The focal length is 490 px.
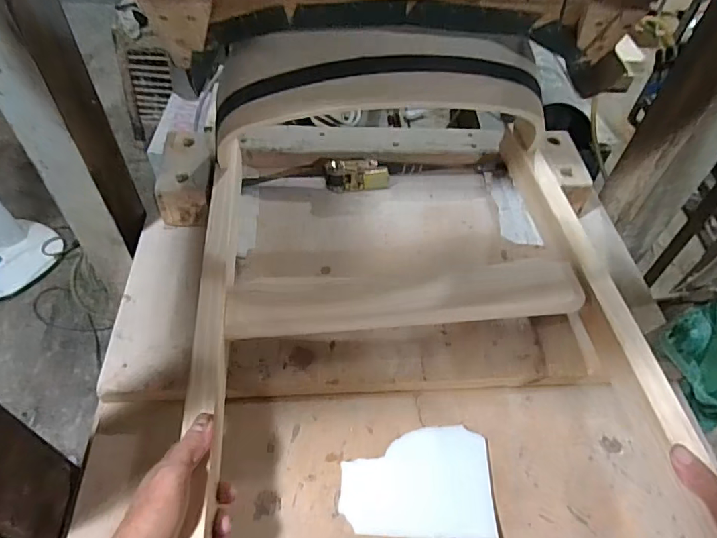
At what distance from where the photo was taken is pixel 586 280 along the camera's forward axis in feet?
1.978

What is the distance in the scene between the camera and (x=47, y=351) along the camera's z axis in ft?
5.266

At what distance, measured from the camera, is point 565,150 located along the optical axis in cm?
80.4

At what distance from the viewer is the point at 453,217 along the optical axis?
0.791m

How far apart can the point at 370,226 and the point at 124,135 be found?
206.7 centimetres

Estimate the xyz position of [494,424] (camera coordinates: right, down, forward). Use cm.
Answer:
(17.0, 19.5, 61.1)

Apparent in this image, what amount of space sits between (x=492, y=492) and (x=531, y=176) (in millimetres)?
451

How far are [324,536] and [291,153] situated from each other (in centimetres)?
59.9

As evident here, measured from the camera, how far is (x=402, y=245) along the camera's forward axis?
752mm

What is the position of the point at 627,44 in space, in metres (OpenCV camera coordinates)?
(0.876, -0.730, 1.584)

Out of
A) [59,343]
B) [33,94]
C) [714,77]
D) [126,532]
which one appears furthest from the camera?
[59,343]

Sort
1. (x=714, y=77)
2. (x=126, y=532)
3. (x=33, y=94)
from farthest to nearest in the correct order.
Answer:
(x=714, y=77)
(x=33, y=94)
(x=126, y=532)

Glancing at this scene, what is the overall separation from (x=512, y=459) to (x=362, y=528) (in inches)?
7.85

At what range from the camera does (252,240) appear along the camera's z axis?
29.32 inches

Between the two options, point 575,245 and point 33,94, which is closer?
point 33,94

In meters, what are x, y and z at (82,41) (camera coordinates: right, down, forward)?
(-1.323, -1.088, 2.333)

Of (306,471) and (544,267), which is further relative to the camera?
(544,267)

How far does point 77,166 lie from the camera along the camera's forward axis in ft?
2.018

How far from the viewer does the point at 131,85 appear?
189.8 centimetres

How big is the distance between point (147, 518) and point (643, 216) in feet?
2.509

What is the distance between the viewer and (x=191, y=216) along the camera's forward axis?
0.737 m

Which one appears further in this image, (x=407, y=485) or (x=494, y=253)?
(x=494, y=253)

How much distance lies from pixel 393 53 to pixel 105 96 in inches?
90.07
